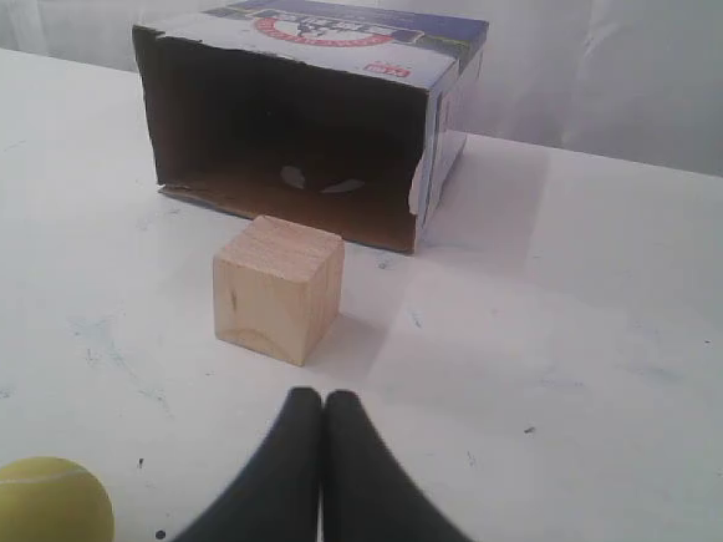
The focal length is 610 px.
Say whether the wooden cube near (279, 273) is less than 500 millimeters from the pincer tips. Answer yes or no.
Yes

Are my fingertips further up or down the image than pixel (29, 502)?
Up

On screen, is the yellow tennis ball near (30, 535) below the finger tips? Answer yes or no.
Yes

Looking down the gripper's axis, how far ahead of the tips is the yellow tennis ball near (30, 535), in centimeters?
6.9 centimeters

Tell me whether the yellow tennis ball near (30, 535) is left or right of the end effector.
Left

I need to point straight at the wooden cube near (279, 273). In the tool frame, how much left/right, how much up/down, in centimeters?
2.1 centimeters left / 4.6 centimeters down

